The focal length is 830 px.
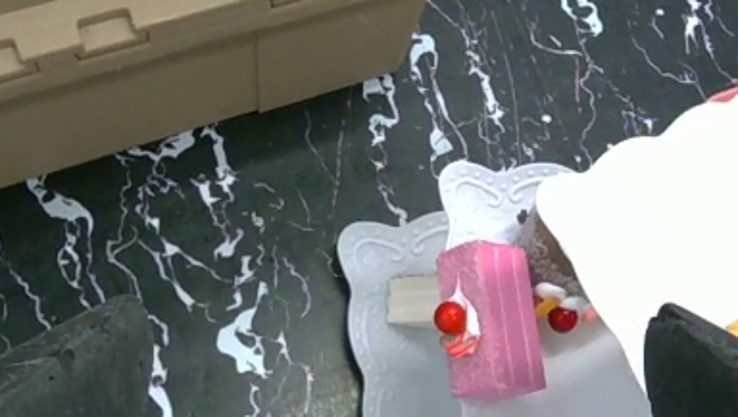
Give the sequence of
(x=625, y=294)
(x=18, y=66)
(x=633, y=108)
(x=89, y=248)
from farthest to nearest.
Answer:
(x=633, y=108), (x=89, y=248), (x=18, y=66), (x=625, y=294)

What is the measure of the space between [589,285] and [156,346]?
31.8 centimetres

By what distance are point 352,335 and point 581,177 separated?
0.257 m

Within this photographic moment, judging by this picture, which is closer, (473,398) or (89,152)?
(473,398)

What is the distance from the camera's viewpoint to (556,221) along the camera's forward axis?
0.264 meters

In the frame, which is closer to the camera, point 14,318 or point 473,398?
point 473,398

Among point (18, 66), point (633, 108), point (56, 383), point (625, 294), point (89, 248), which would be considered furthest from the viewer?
point (633, 108)

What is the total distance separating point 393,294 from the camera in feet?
1.679

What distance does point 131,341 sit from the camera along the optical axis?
5.61 inches

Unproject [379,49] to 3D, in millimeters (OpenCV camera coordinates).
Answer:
(7, -100, 525)

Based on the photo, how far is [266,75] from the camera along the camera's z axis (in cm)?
49.8

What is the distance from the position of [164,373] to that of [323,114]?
0.197m

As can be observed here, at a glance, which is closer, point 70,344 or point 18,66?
point 70,344

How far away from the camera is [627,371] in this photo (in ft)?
1.252

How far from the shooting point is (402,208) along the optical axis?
0.548 meters

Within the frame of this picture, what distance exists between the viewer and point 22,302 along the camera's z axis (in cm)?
50.2

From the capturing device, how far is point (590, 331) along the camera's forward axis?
0.385 meters

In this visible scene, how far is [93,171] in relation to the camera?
0.535 meters

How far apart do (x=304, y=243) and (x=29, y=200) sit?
172 mm

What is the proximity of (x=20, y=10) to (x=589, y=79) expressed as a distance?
15.37 inches

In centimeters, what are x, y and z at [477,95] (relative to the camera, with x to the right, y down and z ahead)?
(7.7, -8.0, 58.3)

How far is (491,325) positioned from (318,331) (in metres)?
0.189

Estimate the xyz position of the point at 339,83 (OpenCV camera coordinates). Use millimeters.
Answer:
(-19, -83, 558)
